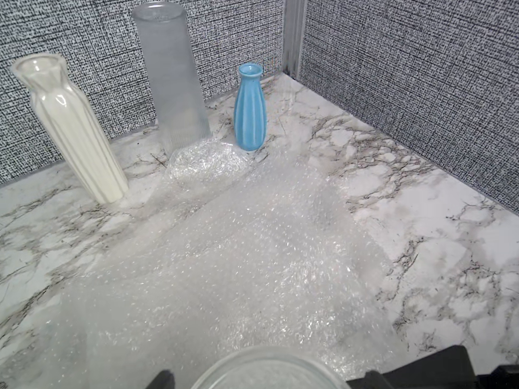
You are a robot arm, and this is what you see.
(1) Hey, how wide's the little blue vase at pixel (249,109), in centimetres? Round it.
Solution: 5 cm
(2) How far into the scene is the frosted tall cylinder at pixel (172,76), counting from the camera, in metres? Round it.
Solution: 0.39 m
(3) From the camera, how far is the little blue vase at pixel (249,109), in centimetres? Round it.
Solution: 44 cm
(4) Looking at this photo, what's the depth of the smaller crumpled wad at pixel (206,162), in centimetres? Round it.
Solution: 47 cm
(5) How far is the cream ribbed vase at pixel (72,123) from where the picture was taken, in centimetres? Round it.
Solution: 33 cm
